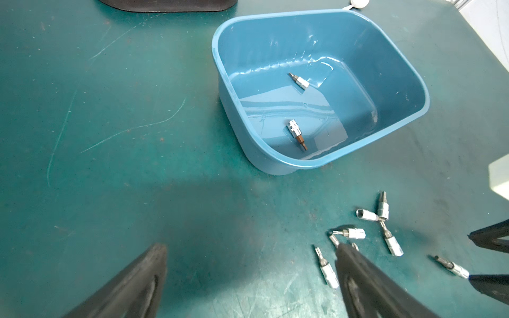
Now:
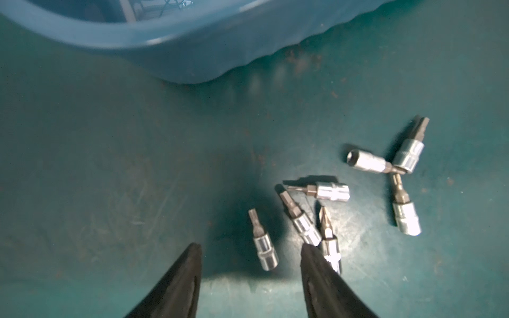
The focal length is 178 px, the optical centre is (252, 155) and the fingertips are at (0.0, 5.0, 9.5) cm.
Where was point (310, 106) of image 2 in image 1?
[332, 186]
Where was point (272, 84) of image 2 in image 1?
[312, 175]
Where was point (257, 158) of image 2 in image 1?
[312, 216]
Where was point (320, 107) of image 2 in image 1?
[337, 187]
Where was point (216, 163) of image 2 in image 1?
[291, 220]
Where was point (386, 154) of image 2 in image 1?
[373, 211]
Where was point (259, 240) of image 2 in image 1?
[324, 269]
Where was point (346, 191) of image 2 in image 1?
[363, 232]
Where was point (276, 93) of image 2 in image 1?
[315, 180]
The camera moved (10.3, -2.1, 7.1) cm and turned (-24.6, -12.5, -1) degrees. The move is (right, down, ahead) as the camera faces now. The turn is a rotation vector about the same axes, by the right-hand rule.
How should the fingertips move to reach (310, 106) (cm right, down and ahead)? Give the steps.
Match in image 1: (332, 186)
Lens distortion: small
With the camera's turn undone = (332, 186) rotated by (24.6, 12.5, 1) degrees = (387, 109)
Shift in x = 387 − 310 = 77 px
Pixels from centre = 387 − 252 = 135 px
Depth = (focal length × move right − pixels from centre × move ahead) / shift = (178 × 10.3 − 135 × 7.1) / 77 = (1833.4 − 958.5) / 77 = 874.9 / 77 = 11.4 cm
Right of the camera ≈ 3.7 cm
Down from the camera ≈ -2.9 cm
From the fingertips = (right, down, depth) − fingertips = (3.7, -2.9, 11.4) − (0.0, 5.0, 9.5) = (3.7, -7.9, 1.9) cm
If I closed now, would that point be between the fingertips? no
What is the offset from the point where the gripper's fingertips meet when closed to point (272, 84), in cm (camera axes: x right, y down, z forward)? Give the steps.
Match in image 1: (312, 175)
Lens distortion: small
With the camera's turn undone = (312, 175) rotated by (24.6, 12.5, 1) degrees = (365, 96)
Shift in x = 365 − 272 = 93 px
Pixels from centre = 365 − 252 = 113 px
Depth = (focal length × move right − pixels from centre × move ahead) / shift = (178 × 10.3 − 113 × 7.1) / 93 = (1833.4 − 802.3) / 93 = 1031.1 / 93 = 11.1 cm
Right of the camera ≈ 1.3 cm
Down from the camera ≈ -4.1 cm
From the fingertips = (right, down, depth) − fingertips = (1.3, -4.1, 11.1) − (0.0, 5.0, 9.5) = (1.3, -9.1, 1.6) cm
If I closed now, would that point be between the fingertips? no
